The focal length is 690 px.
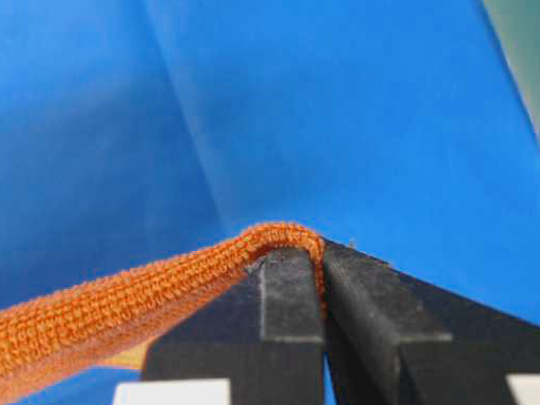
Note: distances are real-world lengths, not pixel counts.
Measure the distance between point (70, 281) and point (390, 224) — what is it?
0.150m

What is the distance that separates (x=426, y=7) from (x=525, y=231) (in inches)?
4.98

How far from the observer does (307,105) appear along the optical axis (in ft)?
1.109

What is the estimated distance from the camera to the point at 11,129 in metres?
0.305

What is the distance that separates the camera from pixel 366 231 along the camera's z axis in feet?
1.068

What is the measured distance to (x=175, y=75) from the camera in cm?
32.9

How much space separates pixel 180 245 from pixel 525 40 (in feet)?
0.708

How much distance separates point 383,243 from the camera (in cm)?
32.6

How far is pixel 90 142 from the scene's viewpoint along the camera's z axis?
0.311m

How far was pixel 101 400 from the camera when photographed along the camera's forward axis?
283 millimetres

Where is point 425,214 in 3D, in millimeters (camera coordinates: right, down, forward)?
(75, 6, 335)

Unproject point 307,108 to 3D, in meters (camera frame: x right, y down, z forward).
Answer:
(0.018, -0.046, 0.338)

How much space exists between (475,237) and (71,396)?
0.201 m

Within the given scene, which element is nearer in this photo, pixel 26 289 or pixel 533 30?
pixel 26 289

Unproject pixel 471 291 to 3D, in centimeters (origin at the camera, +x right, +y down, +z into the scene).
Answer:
(9.6, 4.3, 32.9)

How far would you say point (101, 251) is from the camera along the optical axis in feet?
0.981

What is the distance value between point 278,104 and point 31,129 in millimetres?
116

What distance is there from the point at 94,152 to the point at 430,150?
16.4cm

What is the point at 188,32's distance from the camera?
336 mm
